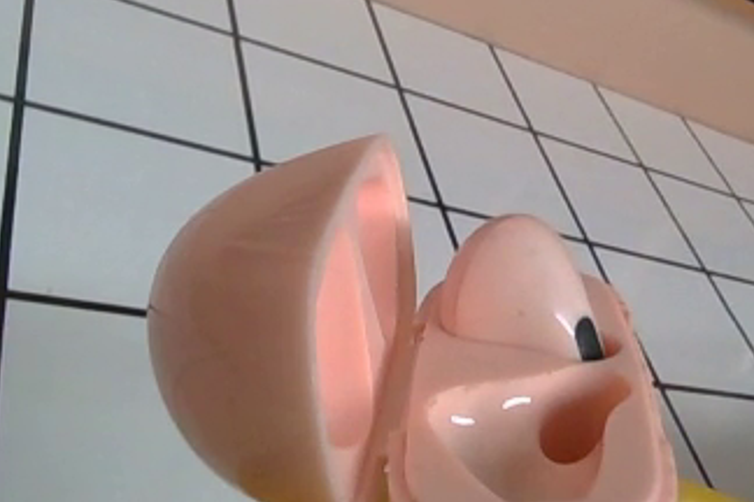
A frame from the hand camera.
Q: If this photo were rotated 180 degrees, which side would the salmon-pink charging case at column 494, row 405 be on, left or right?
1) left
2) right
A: 1
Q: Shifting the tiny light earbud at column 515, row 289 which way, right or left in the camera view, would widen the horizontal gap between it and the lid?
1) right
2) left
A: 1
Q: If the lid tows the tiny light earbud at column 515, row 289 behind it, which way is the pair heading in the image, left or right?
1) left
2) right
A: 1
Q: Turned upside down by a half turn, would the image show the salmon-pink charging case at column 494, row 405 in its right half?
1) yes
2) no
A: 2
